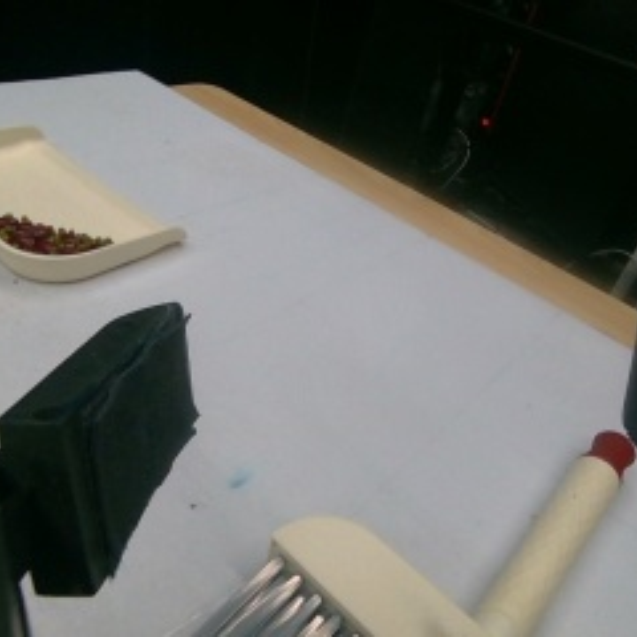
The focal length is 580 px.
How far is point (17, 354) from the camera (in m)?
0.281
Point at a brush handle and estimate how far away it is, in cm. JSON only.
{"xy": [529, 579], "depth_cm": 22.4}
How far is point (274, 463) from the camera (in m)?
0.263
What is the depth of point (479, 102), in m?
1.908
